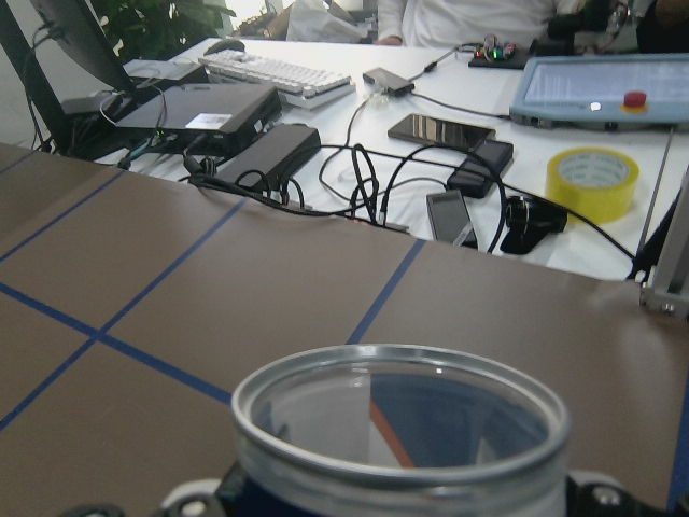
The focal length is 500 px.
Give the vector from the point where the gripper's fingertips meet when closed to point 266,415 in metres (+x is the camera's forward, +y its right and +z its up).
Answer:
(0.054, -0.046, -0.009)

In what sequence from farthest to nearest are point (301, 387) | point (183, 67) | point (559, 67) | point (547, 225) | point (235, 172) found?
point (183, 67) → point (559, 67) → point (235, 172) → point (547, 225) → point (301, 387)

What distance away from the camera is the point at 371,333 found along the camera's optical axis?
0.438 metres

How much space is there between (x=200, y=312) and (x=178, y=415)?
0.115m

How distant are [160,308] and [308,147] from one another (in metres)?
0.399

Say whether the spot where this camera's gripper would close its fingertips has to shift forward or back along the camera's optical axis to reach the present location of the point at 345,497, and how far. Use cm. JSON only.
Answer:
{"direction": "back", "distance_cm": 2.2}

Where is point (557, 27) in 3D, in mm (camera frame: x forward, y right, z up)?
(908, 385, 424)

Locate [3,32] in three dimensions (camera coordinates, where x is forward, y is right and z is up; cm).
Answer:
(85.1, -58.8, 39.1)

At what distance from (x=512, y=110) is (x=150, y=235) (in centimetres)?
56.0

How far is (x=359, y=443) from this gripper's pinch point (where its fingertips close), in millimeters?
72

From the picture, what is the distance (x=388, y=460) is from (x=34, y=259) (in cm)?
56.7

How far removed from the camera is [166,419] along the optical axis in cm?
40.6

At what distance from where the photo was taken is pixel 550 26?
0.919 metres

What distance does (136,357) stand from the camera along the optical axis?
46.4cm

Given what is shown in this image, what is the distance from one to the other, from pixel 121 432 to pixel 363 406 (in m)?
0.260

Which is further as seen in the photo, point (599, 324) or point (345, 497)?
point (599, 324)

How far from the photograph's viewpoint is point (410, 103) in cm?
90.9

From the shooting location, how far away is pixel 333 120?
91.6 cm

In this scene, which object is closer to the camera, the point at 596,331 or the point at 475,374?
the point at 475,374

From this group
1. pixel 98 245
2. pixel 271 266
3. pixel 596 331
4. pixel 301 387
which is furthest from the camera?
pixel 98 245

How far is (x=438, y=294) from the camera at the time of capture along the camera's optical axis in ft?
1.516

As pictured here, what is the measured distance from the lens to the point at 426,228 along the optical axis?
0.622 meters

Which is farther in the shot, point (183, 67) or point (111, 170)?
point (183, 67)

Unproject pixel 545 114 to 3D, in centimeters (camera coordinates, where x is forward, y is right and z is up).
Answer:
(73.9, 29.5, 21.5)

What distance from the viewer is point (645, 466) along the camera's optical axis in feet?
1.054

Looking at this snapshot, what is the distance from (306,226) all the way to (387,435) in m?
0.363

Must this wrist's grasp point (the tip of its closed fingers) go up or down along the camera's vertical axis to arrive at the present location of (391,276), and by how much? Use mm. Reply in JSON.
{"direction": "up", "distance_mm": 42}
